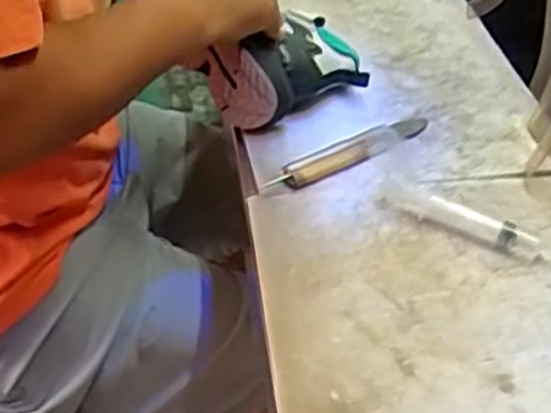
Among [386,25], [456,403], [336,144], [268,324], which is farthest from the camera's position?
[386,25]

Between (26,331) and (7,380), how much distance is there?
0.05 meters

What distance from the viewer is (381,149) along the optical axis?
723 mm

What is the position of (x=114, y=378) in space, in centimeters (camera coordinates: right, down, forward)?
(-16.4, 17.4, 78.4)

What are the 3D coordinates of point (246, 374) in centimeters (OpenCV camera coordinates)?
(-3.2, 18.1, 83.4)

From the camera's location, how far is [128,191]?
874mm

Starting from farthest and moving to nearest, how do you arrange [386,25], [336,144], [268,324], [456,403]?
[386,25]
[336,144]
[268,324]
[456,403]

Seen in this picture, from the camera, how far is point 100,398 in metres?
0.79

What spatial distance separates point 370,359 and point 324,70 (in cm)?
33.5

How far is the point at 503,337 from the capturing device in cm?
56.7

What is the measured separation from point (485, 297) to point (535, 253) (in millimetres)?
64

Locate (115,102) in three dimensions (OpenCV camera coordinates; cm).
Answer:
(-12.3, -8.0, 59.3)

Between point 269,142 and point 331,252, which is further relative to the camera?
point 269,142

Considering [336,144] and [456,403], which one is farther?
[336,144]

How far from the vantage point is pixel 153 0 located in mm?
600

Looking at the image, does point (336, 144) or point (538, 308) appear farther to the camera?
point (336, 144)

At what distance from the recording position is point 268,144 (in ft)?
2.43

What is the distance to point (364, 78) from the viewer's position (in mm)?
794

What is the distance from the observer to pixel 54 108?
52.5 centimetres

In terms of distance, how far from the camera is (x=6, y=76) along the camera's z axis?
497mm

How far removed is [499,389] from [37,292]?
1.410 feet

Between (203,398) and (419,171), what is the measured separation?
0.35 m

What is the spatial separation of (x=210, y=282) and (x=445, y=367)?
0.34 m
